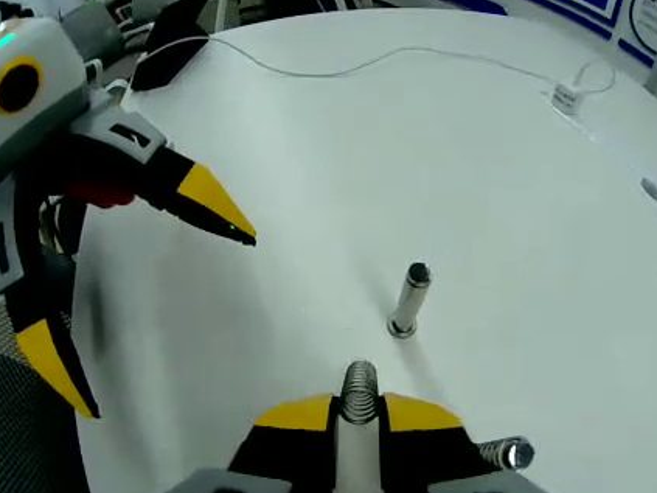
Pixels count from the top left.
Please tell me the depth of the spot at pixel (258, 339) as seen from the camera.
0.183 m
Distance from camera: which is greater, the spot at pixel (353, 448) or the spot at pixel (79, 246)?
the spot at pixel (79, 246)
How much distance separates the camera from the spot at pixel (476, 53)?
0.446 m
From the camera, how far is the spot at pixel (370, 302)?
0.195 m
Quick check: how far is the spot at pixel (353, 448) from the spot at pixel (322, 6)?
2.358 m
which of the spot at pixel (322, 6) and the spot at pixel (263, 229) does the camera see from farther away
the spot at pixel (322, 6)
What is the distance between the spot at pixel (79, 246) and the spot at pixel (258, 339), measured point to point?
0.196 m
